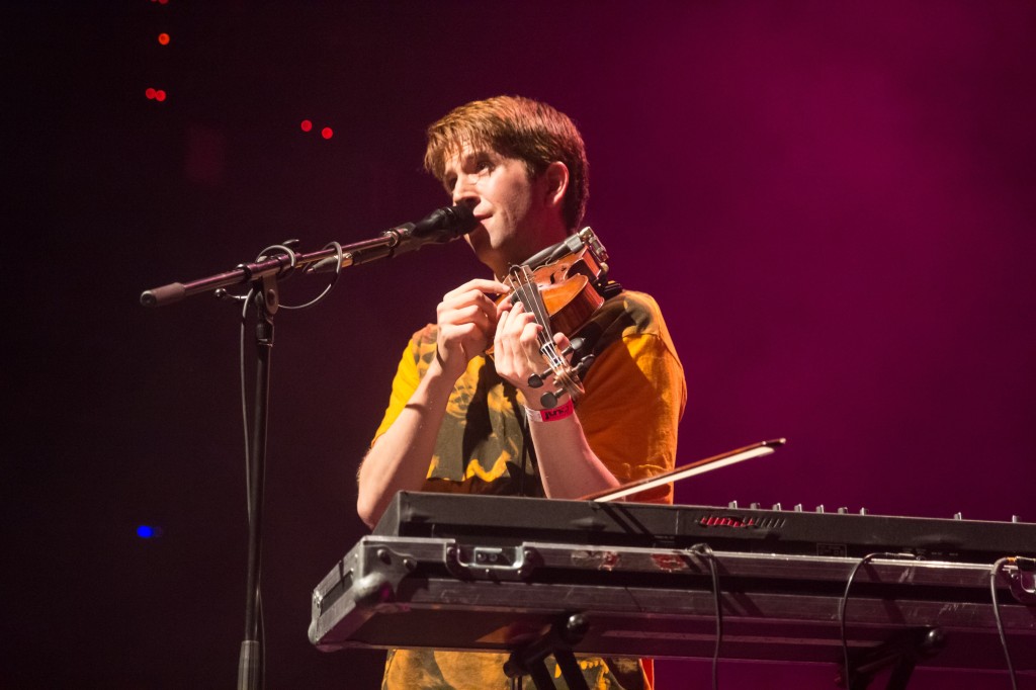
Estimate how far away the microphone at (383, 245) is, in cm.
566.9
